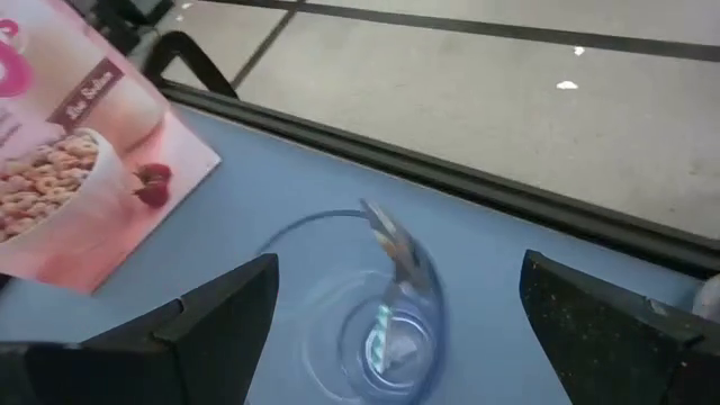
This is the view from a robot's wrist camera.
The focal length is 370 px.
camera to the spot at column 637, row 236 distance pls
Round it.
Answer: Around 24 centimetres
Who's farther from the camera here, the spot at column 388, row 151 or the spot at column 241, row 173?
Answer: The spot at column 241, row 173
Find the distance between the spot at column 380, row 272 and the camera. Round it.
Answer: Around 29 centimetres
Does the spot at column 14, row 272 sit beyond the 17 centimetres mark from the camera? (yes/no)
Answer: Yes
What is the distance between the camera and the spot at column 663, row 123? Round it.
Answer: Around 111 centimetres
